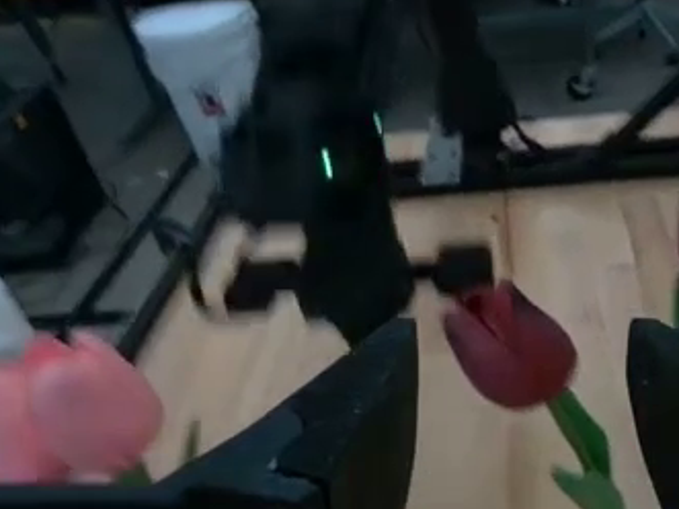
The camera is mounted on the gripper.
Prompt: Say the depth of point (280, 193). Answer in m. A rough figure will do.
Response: 0.37 m.

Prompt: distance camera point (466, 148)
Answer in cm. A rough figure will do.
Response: 84 cm.

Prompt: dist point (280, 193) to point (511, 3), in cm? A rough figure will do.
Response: 298 cm.

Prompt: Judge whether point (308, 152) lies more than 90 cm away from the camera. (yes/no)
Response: No.

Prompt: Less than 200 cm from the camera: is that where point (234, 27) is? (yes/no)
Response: No.

